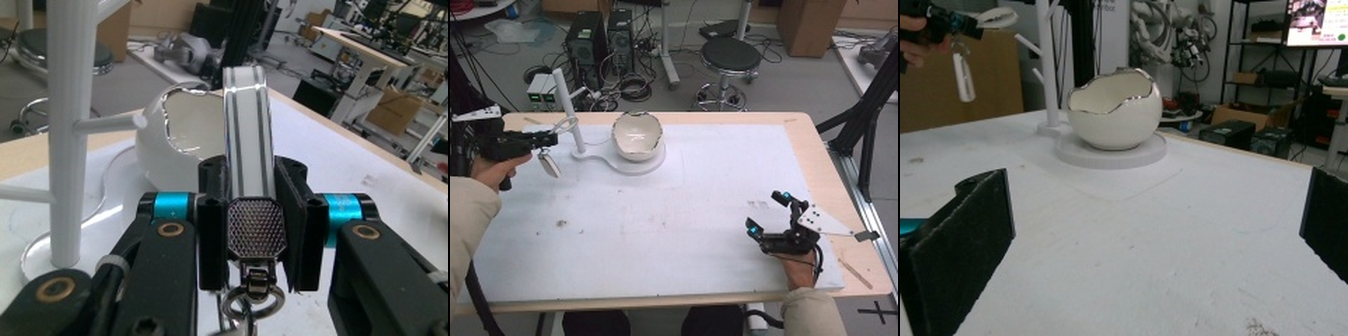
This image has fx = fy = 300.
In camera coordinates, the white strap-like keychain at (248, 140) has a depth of 92 mm.
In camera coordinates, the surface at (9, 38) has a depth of 1787 mm.
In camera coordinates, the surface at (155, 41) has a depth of 2780 mm.
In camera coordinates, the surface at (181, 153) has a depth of 257 mm.
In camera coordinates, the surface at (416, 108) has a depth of 2922 mm.
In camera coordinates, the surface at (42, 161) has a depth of 345 mm.
